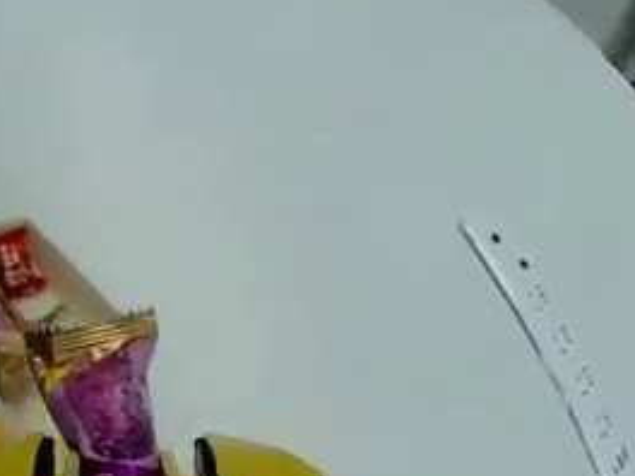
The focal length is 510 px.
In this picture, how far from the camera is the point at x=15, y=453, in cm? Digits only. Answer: 8.0
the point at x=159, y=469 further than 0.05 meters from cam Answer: yes
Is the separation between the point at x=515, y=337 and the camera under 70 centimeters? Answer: yes
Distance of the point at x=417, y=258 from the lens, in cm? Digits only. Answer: 38.8
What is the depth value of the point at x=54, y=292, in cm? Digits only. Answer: 26.9
